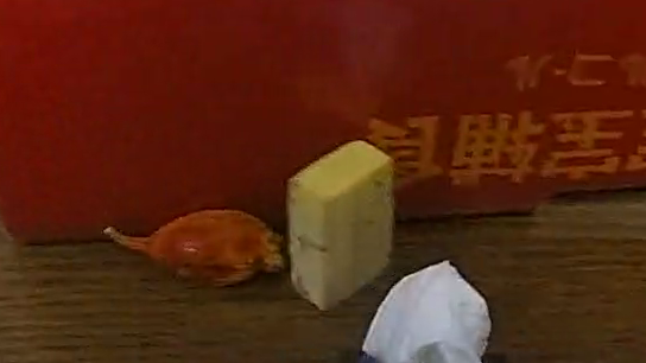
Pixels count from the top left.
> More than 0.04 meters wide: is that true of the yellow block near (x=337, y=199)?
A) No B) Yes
A
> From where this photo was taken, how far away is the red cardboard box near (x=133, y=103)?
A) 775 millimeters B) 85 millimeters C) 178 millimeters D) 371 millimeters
C
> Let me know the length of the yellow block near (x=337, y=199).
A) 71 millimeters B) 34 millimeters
B
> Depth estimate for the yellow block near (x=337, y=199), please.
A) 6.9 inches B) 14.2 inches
A
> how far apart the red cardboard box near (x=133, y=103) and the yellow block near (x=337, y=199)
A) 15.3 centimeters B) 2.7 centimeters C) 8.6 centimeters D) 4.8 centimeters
D
